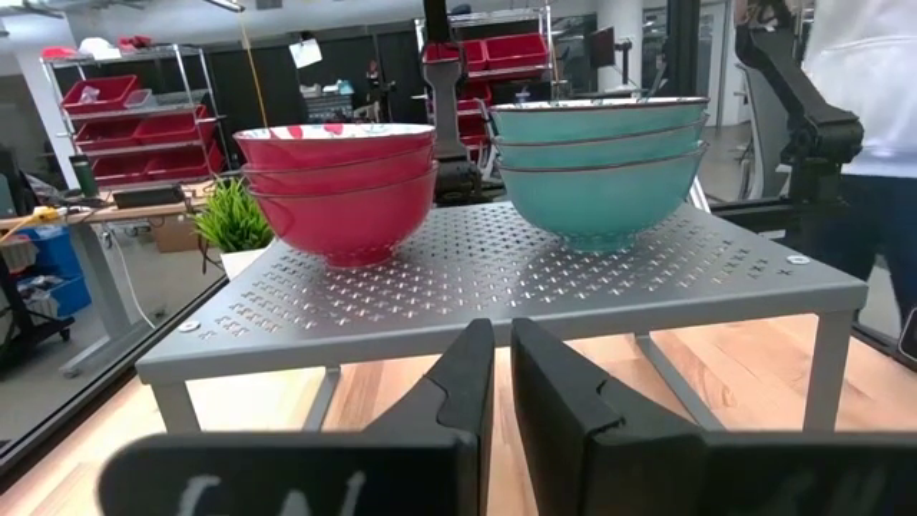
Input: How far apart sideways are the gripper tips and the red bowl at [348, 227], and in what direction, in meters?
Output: I'd say 0.073 m to the left.
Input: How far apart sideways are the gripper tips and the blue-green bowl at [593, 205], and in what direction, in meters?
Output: I'd say 0.056 m to the right.
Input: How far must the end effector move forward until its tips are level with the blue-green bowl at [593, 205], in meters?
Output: The blue-green bowl at [593, 205]: 0.134 m.
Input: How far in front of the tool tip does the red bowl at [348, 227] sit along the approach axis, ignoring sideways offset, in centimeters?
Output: Approx. 14.7 cm.
